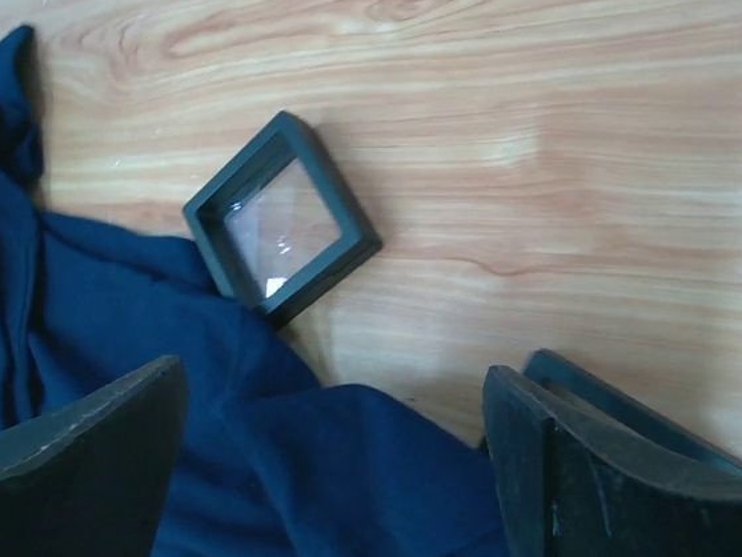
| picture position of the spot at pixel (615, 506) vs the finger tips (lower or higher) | lower |
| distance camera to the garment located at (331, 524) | 18.4 cm |
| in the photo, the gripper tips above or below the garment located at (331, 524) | above |
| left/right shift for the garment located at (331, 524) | left 0.2 cm |
